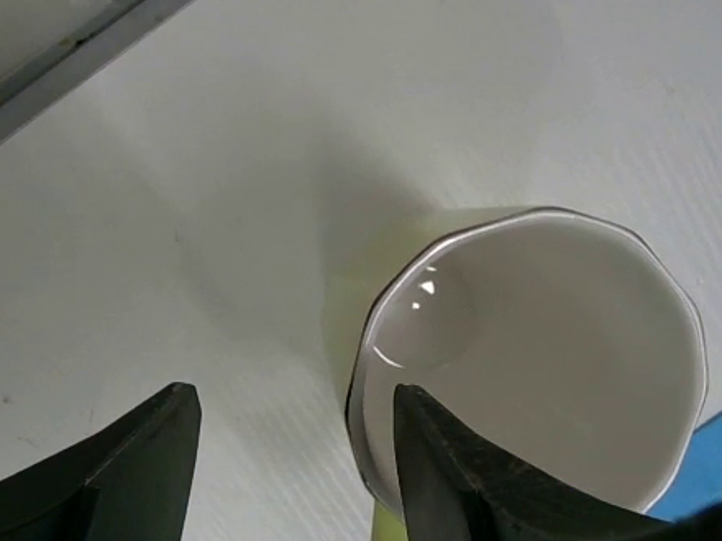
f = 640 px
### How far from the camera would you say the spot at pixel (79, 18) is? [mm]
The spot at pixel (79, 18) is at a depth of 223 millimetres.

### Now determine: the spot at pixel (18, 115) or the spot at pixel (709, 361), which is farther from the camera?
Between the spot at pixel (18, 115) and the spot at pixel (709, 361), the more distant from the lens is the spot at pixel (709, 361).

### Depth estimate for the spot at pixel (243, 218), please. [mm]
From the viewpoint of this photo, the spot at pixel (243, 218) is 236 millimetres away.

### If I'm looking through this camera, how far away is the spot at pixel (719, 486)? [mm]
The z-distance from the camera to the spot at pixel (719, 486) is 279 millimetres.

### Is the spot at pixel (292, 179) less than 100 millimetres away from where the picture was taken?
No.

### How far is it from the spot at pixel (292, 179) over to the spot at pixel (79, 18)? [mm]
The real-world distance between the spot at pixel (292, 179) and the spot at pixel (79, 18) is approximately 92 millimetres.

### Find the depth of the spot at pixel (663, 300). [mm]
The estimated depth of the spot at pixel (663, 300) from the camera is 148 millimetres.

